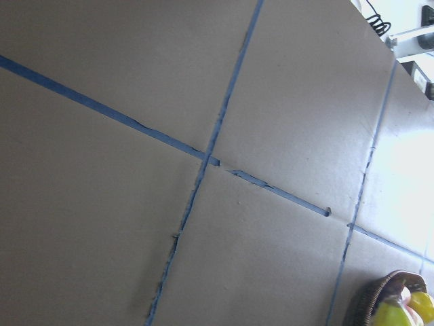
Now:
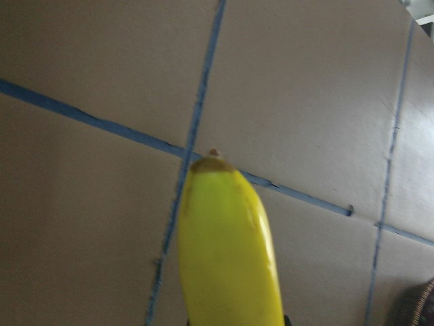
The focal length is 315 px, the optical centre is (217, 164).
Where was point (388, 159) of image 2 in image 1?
[364, 173]
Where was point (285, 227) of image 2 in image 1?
[274, 220]
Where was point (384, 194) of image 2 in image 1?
[358, 201]
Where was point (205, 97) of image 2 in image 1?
[224, 115]
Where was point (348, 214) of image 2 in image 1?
[326, 214]
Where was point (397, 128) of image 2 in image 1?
[374, 148]
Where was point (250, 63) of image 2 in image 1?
[260, 91]
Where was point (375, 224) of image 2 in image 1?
[347, 225]
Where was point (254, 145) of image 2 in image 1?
[257, 154]
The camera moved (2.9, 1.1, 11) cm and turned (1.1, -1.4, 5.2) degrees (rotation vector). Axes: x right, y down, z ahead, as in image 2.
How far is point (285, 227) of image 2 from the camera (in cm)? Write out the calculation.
Match in image 1: (274, 220)
Lens distortion: small
Without the rotation = (274, 220) rotated by (-1.1, 1.4, -5.2) degrees = (287, 221)
Parallax in y = 221 − 227 = -6 px, too small to triangulate
Estimated depth ≈ 42.0 cm
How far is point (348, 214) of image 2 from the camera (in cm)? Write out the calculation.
Match in image 1: (326, 214)
Lens distortion: small
Without the rotation = (326, 214) rotated by (-1.1, 1.4, -5.2) degrees = (339, 210)
Parallax in x = 339 − 348 = -9 px, too small to triangulate
Estimated depth ≈ 49.8 cm
